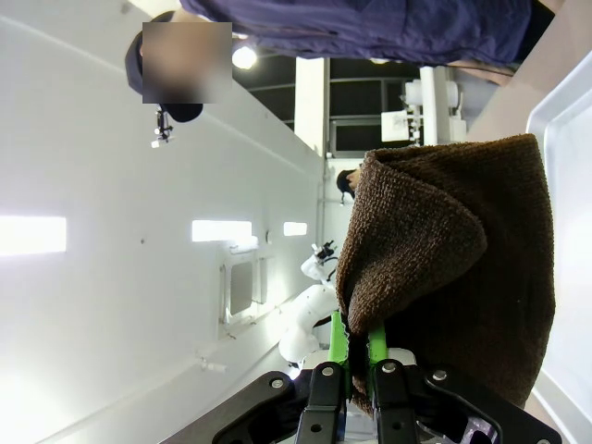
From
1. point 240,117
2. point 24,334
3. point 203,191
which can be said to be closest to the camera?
point 24,334

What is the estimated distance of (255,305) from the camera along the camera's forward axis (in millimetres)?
3529

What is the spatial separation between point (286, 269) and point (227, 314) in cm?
143.4

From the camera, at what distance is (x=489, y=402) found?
70 millimetres

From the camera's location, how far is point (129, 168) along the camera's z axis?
191.7 cm

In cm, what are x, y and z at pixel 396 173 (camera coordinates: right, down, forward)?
(3.4, -1.9, 10.5)

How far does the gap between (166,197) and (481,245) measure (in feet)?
7.717

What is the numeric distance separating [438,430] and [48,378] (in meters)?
1.868

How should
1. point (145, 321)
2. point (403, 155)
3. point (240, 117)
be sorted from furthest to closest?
1. point (240, 117)
2. point (145, 321)
3. point (403, 155)

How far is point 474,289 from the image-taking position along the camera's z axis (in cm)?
12.2

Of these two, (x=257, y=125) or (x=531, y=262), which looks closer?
(x=531, y=262)

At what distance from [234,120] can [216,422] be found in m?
3.299

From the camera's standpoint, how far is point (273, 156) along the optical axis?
3944 millimetres

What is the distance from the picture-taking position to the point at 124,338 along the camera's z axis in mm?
1838

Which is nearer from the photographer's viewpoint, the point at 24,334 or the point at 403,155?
the point at 403,155

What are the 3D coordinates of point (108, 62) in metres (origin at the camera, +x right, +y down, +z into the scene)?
(-1.100, -1.024, 1.654)

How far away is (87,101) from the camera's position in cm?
155.9

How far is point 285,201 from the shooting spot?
4.284 m

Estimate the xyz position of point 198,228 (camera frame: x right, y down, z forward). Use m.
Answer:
(-0.736, -0.032, 2.622)

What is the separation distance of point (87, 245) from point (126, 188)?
0.451 m

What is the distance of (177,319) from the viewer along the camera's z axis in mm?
2331

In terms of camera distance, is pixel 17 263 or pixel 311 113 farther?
pixel 311 113

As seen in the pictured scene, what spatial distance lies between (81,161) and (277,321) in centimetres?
305.0
